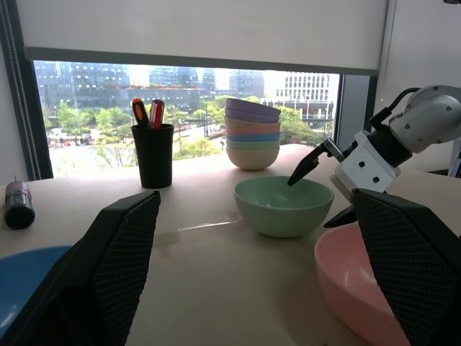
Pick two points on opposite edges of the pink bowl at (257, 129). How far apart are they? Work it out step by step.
True size ≈ 11.9 cm
Edges: (227, 132), (279, 127)
Size in pixels = √((279 − 227)² + (132 − 127)²) = 52 px
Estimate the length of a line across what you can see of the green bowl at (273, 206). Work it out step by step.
True size ≈ 11.1 cm
Edges: (237, 206), (330, 206)
Size in pixels = 330 − 237 = 93 px
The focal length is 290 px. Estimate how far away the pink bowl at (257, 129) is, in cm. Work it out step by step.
Distance from the camera = focal length × true size / size in pixels = 290 × 11.9 / 52 = 66.4 cm
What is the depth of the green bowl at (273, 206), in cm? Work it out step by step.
Distance from the camera = focal length × true size / size in pixels = 290 × 11.1 / 93 = 34.6 cm
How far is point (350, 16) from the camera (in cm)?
100.3
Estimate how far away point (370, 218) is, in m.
0.091
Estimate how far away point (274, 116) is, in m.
0.632
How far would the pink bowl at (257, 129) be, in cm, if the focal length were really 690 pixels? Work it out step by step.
Distance from the camera = focal length × true size / size in pixels = 690 × 11.9 / 52 = 157.9 cm
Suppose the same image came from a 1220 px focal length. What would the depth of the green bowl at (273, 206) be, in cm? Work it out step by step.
Distance from the camera = focal length × true size / size in pixels = 1220 × 11.1 / 93 = 145.6 cm
